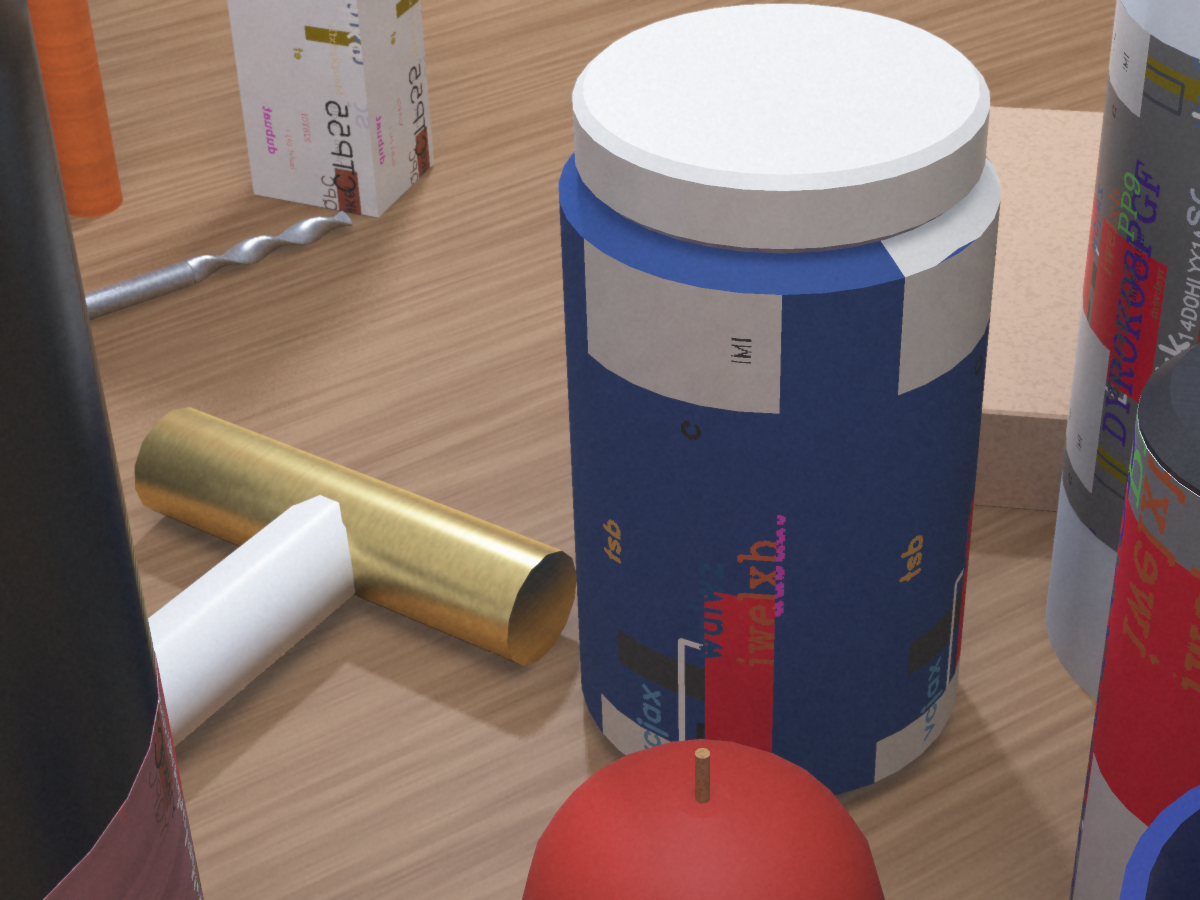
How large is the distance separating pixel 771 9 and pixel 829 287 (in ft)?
0.246

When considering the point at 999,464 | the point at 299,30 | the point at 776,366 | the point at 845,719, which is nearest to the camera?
the point at 776,366

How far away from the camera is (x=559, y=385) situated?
1.848 feet

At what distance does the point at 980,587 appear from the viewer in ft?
1.601

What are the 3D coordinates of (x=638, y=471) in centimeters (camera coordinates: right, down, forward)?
(0.7, 0.4, 39.0)

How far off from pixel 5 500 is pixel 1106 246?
0.890 ft

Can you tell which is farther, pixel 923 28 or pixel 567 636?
pixel 923 28

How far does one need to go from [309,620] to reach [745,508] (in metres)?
0.126

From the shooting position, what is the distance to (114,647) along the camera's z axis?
21.2 centimetres

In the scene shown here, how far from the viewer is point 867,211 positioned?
35.4cm

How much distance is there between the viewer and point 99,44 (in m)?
0.755

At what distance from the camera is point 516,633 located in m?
0.459

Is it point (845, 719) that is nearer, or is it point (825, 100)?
point (825, 100)

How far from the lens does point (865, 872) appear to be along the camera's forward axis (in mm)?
356

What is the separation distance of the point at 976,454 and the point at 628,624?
7.5 centimetres

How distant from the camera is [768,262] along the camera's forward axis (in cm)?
35.8

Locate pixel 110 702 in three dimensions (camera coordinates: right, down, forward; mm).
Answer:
(-49, 25, 211)
